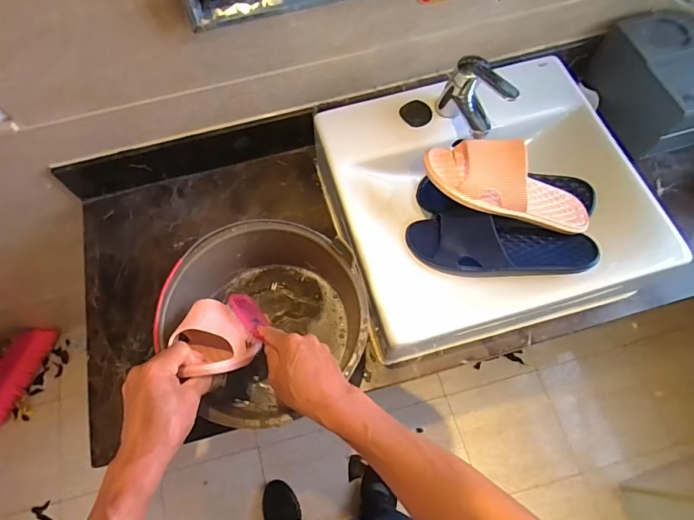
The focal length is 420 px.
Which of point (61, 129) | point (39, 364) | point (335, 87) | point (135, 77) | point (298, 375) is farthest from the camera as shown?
point (39, 364)

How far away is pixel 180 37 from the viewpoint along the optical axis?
57.1 cm

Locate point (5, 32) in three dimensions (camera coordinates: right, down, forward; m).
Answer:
(-0.438, -0.292, 0.511)

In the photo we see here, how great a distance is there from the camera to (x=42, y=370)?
139.4 cm

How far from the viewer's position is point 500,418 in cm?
128.1

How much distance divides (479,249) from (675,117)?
0.377 metres

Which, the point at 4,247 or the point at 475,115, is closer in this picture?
the point at 475,115

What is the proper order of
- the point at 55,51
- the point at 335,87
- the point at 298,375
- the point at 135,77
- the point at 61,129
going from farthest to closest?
the point at 61,129
the point at 335,87
the point at 135,77
the point at 55,51
the point at 298,375

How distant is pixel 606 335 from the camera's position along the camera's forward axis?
4.159ft

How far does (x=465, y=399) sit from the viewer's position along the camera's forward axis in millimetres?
1306

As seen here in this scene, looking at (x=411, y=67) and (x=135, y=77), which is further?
(x=411, y=67)

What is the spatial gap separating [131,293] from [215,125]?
0.348 metres

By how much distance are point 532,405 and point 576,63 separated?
0.954 metres

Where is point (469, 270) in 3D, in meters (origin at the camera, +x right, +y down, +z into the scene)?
(0.186, 0.016, 0.661)

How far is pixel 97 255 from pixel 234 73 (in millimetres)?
441

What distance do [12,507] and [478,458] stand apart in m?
1.439

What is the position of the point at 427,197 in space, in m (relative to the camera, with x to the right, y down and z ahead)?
(0.160, -0.126, 0.863)

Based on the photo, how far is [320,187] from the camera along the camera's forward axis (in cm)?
82.5

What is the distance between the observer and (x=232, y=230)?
0.601 m

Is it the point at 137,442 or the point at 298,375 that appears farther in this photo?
the point at 298,375

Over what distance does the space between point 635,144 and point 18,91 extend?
1.000 m

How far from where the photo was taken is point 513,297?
714mm

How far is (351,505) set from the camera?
3.950ft
